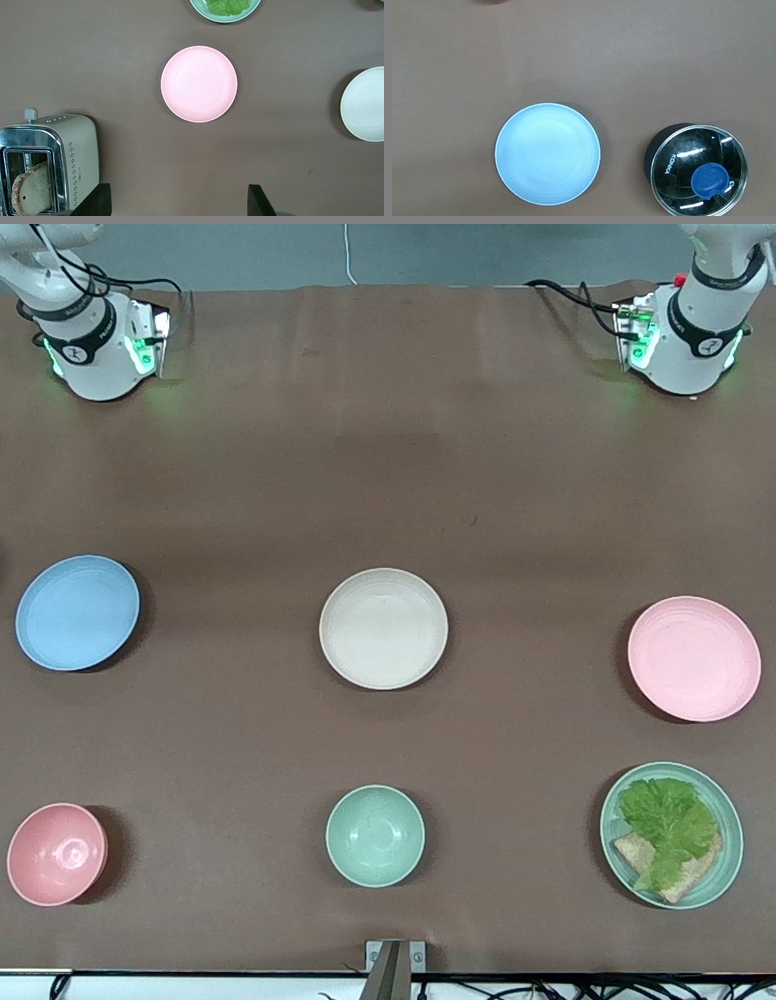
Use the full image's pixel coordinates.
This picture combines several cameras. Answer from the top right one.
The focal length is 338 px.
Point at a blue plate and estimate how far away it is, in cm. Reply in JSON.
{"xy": [548, 154], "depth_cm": 65.5}
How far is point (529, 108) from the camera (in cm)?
63.8
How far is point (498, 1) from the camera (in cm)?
62.9
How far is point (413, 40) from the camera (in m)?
0.632
